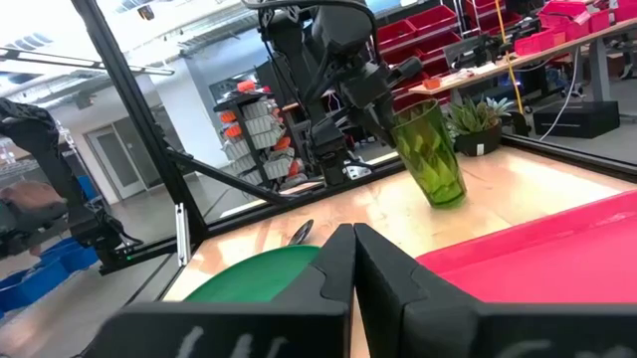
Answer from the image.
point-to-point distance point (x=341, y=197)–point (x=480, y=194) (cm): 30
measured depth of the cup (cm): 49
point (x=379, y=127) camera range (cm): 48
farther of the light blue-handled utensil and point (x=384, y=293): not in the image
